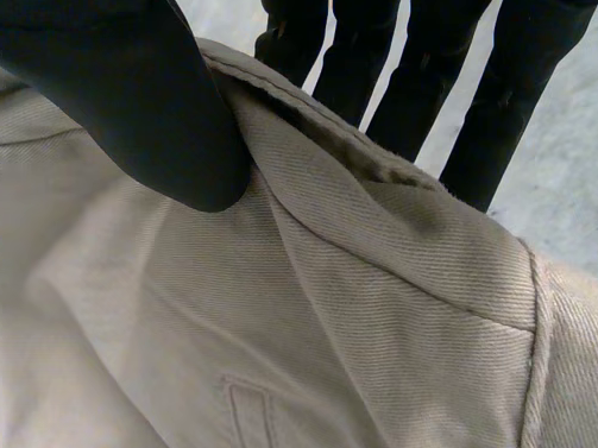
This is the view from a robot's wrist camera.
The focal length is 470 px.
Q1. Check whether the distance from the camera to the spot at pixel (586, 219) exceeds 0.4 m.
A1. yes

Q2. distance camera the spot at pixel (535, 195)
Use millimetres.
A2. 665 mm

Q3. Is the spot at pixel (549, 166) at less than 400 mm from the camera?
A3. no

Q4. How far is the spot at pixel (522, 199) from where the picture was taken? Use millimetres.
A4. 675 mm

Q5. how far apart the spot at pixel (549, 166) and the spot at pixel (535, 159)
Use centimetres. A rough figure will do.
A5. 2 cm

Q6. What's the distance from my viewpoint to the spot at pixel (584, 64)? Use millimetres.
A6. 597 mm

